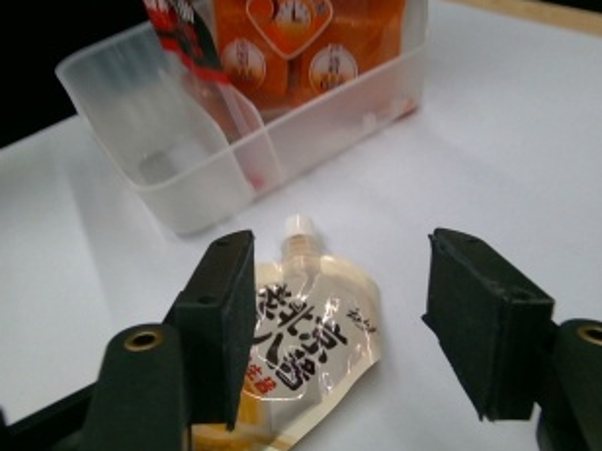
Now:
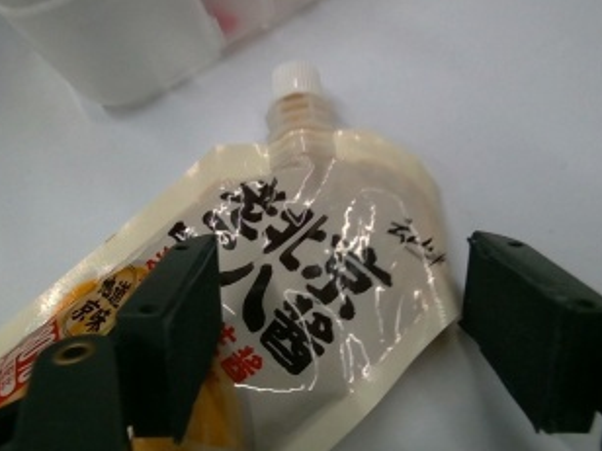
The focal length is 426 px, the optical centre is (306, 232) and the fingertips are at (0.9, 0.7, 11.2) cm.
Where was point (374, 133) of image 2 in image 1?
[343, 258]
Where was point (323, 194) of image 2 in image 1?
[312, 293]
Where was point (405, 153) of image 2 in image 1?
[360, 270]
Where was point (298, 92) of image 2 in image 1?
[300, 234]
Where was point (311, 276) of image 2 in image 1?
[304, 339]
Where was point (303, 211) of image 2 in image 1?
[301, 303]
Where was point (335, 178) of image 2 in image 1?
[319, 284]
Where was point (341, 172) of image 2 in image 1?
[323, 281]
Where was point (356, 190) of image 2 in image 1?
[331, 291]
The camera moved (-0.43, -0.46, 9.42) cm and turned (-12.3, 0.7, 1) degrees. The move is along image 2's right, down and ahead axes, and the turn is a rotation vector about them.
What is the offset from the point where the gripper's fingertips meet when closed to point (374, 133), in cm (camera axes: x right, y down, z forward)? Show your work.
Match in image 1: (343, 258)
Lens distortion: small
Corrected for the turn = (343, 258) rotated by (12.3, -0.7, -1) degrees = (338, 165)
Shift in x = 338 − 374 = -36 px
Pixels from centre = 338 − 306 = 32 px
Depth = (focal length × move right − pixels from centre × move ahead) ÷ shift = (426 × (-0.43) − 32 × 9.42) ÷ (-36) = (-183.18 − 301.44) ÷ (-36) = -484.62 ÷ (-36) = 13.5 cm
Right of the camera = (x − centre x) × depth ÷ focal length = (374 − 306) × 13.5 ÷ 426 = 2.2 cm
Down from the camera = (y − centre y) × depth ÷ focal length = (133 − 232) × 13.5 ÷ 426 = -3.1 cm
Offset = (right, down, depth) − fingertips = (2.2, -3.1, 13.5) − (0.9, 0.7, 11.2) = (1.3, -3.8, 2.3) cm
Between the fingers? no
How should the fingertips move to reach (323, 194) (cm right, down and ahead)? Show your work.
Match in image 1: (312, 293)
Lens distortion: small
Corrected for the turn = (312, 293) rotated by (12.3, -0.7, -1) degrees = (307, 201)
Shift in x = 307 − 323 = -16 px
Pixels from centre = 307 − 306 = 1 px
Depth = (focal length × move right − pixels from centre × move ahead) ÷ shift = (426 × (-0.43) − 1 × 9.42) ÷ (-16) = (-183.18 − 9.42) ÷ (-16) = -192.6 ÷ (-16) = 12.0 cm
Right of the camera = (x − centre x) × depth ÷ focal length = (323 − 306) × 12.0 ÷ 426 = 0.5 cm
Down from the camera = (y − centre y) × depth ÷ focal length = (194 − 232) × 12.0 ÷ 426 = -1.1 cm
Offset = (right, down, depth) − fingertips = (0.5, -1.1, 12.0) − (0.9, 0.7, 11.2) = (-0.4, -1.8, 0.8) cm
Between the fingers? maybe
